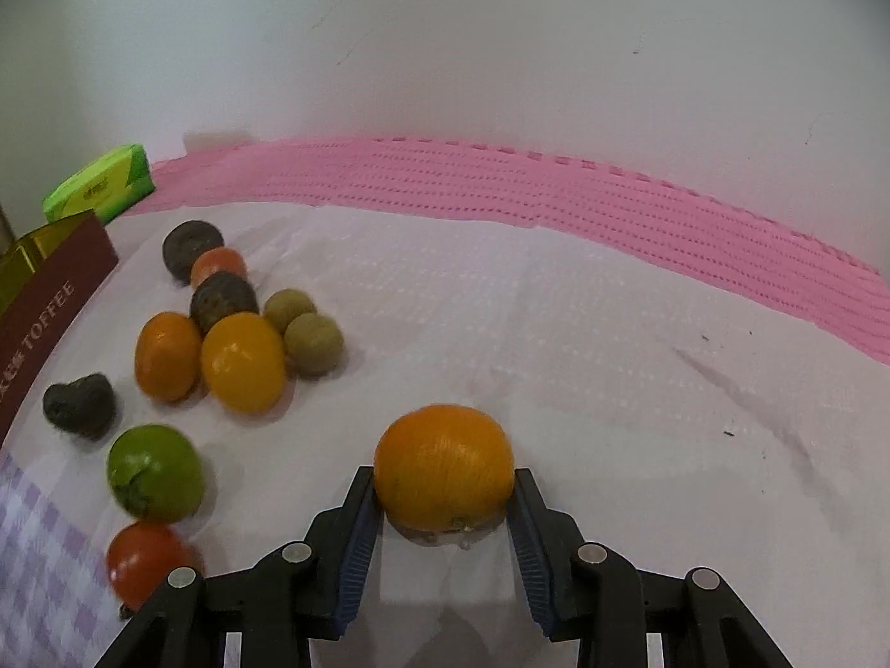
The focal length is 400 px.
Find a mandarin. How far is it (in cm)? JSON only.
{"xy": [444, 464], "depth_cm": 9.8}
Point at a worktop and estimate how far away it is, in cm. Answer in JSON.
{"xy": [632, 352], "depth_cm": 16.8}
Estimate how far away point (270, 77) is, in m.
0.301
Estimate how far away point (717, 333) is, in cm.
17.9
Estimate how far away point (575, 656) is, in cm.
9.3
